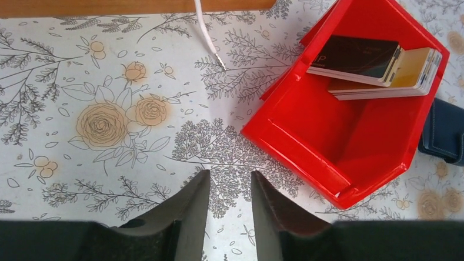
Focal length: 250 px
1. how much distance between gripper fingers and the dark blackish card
about 194 millimetres
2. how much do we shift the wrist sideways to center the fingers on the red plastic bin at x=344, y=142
right 123 millimetres
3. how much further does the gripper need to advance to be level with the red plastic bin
about 98 millimetres
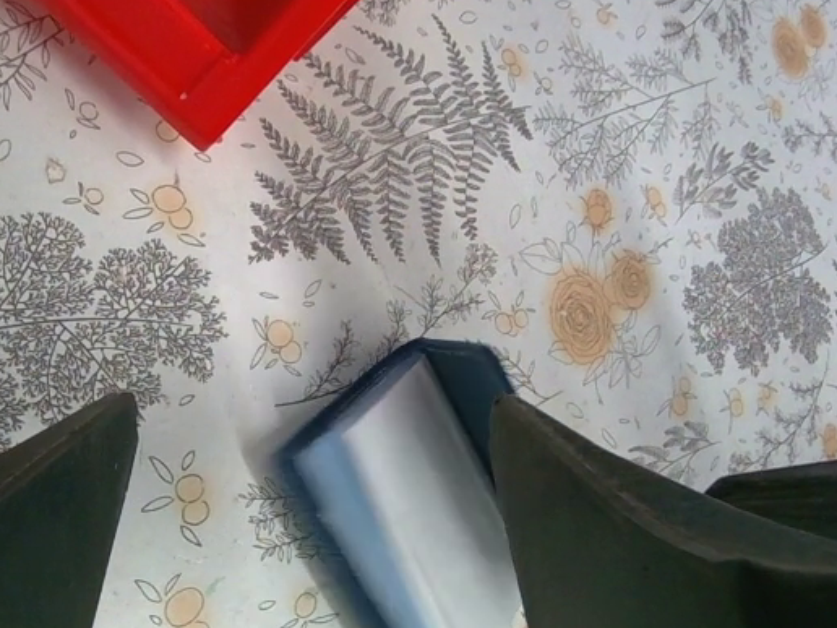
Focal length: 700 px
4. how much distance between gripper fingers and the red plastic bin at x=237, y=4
about 173 millimetres
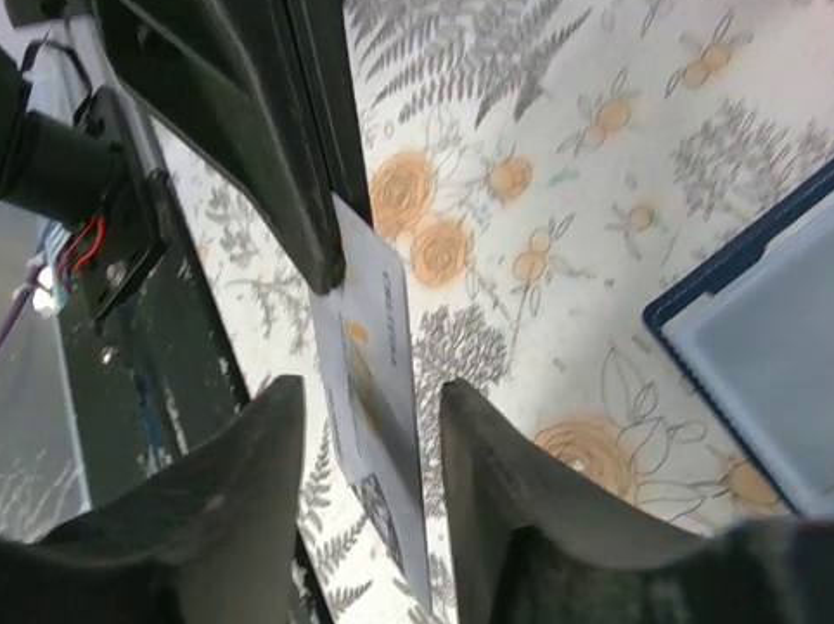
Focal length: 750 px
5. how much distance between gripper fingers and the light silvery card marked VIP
about 19 millimetres
